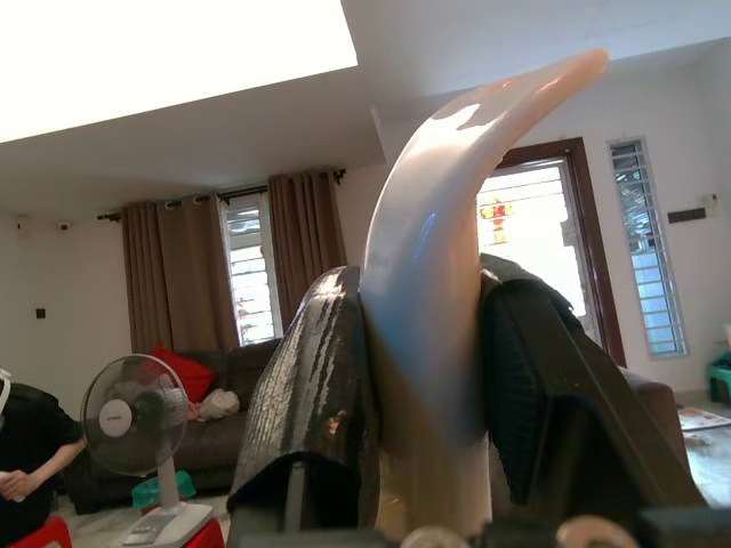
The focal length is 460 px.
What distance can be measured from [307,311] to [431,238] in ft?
0.072

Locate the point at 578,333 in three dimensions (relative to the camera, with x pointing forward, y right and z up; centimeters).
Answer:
(6.7, 3.1, -1.0)

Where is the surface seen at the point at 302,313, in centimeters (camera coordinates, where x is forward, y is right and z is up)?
(7.4, -1.0, -0.8)

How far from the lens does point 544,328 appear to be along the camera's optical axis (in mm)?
67

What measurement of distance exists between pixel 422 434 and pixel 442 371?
0.012 m

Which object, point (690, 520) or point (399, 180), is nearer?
point (690, 520)

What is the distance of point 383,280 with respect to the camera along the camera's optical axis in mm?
72

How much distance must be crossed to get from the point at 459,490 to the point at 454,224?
4.7 centimetres

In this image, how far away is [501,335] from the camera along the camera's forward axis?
0.230ft

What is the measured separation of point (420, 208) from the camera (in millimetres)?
70

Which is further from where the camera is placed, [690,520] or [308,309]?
[308,309]

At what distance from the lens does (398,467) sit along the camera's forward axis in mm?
80

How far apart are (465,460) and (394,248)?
0.039m

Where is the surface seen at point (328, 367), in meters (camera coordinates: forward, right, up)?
(0.061, -0.005, -0.014)

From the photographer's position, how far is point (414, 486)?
8.1 cm

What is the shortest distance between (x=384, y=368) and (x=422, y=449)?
0.63 inches

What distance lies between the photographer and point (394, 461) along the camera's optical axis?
0.080 meters

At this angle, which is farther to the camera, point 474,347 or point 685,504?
point 474,347

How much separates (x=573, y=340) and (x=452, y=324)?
1.7 centimetres

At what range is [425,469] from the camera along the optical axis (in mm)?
79

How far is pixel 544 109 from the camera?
0.254ft
